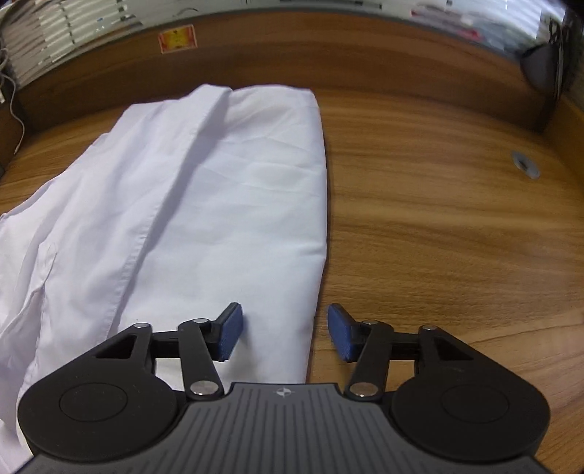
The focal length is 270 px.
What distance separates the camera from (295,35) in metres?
0.28

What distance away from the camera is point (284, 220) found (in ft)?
0.65

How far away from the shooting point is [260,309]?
16.5 centimetres

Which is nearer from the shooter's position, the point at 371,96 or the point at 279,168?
the point at 279,168

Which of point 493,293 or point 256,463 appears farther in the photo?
point 493,293

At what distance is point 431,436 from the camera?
0.04 metres

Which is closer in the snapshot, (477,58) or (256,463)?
(256,463)

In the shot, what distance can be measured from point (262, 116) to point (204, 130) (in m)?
0.06

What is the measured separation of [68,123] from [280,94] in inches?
16.12

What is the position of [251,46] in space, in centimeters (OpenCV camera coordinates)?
(-4.7, -26.5, 28.8)

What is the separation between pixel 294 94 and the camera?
0.27 meters

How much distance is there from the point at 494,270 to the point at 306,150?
199 mm

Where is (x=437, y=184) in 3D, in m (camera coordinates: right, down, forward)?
(0.153, -0.064, 0.242)

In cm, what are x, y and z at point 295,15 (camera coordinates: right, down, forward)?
(1.1, -29.3, 25.1)

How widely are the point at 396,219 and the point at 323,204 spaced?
67mm

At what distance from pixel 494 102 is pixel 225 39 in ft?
1.41

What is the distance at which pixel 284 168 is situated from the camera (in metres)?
0.22

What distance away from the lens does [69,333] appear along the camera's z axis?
14.9 centimetres

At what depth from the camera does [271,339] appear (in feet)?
0.51

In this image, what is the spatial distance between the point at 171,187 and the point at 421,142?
0.28m

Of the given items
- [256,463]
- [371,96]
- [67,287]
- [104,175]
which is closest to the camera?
[256,463]

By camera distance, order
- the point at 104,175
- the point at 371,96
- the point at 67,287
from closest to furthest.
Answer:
1. the point at 67,287
2. the point at 104,175
3. the point at 371,96

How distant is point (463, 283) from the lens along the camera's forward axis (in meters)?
0.18
